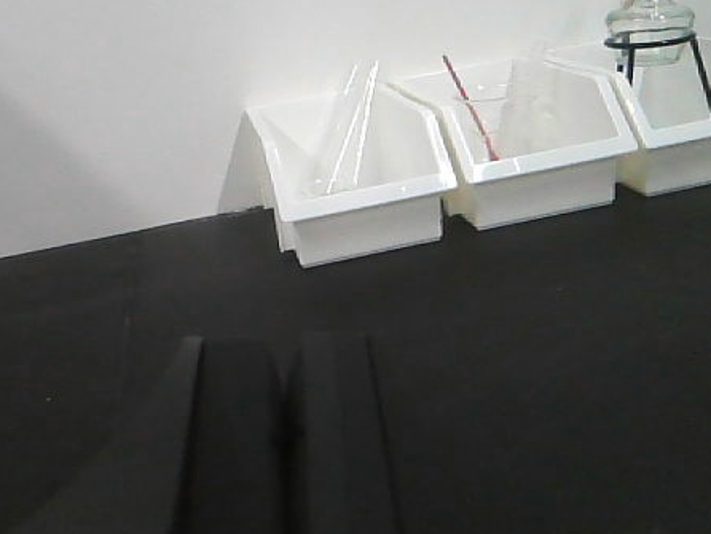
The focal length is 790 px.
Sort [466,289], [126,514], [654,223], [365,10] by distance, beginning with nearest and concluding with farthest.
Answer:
[126,514]
[466,289]
[654,223]
[365,10]

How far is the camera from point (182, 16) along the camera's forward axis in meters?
0.804

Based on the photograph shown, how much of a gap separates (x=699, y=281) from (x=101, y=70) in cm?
59.4

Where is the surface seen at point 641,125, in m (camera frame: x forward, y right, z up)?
(0.725, 0.254, 0.128)

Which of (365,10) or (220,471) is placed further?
(365,10)

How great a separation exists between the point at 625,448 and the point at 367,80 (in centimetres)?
54.8

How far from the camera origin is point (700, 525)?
383mm

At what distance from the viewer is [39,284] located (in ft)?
2.480

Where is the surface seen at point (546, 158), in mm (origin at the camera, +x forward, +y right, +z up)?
(706, 167, 96)

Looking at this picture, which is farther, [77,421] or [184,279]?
[184,279]

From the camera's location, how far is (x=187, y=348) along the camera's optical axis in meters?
0.114

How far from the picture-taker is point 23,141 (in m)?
0.812

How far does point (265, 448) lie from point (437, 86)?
827 millimetres

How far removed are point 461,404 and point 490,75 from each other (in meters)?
0.514

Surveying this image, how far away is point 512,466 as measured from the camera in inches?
17.08

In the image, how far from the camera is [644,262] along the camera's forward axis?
2.083 feet

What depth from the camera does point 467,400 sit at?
0.492 meters

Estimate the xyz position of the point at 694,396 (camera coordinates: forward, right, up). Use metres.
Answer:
(0.472, 0.188, -0.070)

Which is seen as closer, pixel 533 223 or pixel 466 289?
pixel 466 289

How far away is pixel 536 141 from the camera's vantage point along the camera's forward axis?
84.6 centimetres

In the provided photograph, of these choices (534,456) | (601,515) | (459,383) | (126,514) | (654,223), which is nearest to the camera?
(126,514)

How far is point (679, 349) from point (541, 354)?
0.267ft
